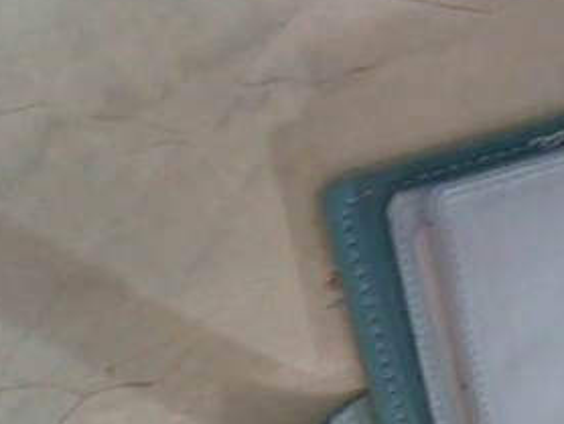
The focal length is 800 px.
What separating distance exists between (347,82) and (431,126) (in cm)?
1.7

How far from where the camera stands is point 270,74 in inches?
5.33

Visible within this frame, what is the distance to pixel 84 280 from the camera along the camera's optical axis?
5.47 inches

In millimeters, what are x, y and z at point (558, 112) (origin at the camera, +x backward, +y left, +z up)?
(-142, -51, 18)

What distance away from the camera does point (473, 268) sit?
13.7 cm

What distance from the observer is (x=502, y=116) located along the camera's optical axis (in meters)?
0.141

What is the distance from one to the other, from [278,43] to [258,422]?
0.068 metres

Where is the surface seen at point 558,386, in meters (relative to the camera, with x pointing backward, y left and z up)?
(-0.143, -0.052, -0.033)

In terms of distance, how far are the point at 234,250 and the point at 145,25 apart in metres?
0.039

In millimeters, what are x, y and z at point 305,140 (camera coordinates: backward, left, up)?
(-138, -4, 12)

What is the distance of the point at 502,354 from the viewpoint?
0.461ft

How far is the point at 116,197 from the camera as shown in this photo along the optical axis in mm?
137

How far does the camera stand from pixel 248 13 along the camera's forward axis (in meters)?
0.133

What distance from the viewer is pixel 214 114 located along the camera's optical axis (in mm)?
136

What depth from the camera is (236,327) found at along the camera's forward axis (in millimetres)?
144

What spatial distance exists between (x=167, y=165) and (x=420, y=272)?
47mm

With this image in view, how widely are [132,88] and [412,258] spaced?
0.177 ft

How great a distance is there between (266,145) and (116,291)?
3.6 cm
